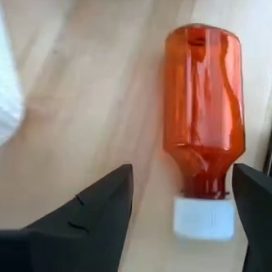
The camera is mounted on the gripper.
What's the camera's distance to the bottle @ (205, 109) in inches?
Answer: 5.2 in
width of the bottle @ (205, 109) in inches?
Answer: 1.7 in
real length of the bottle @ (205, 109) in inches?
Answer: 4.3 in
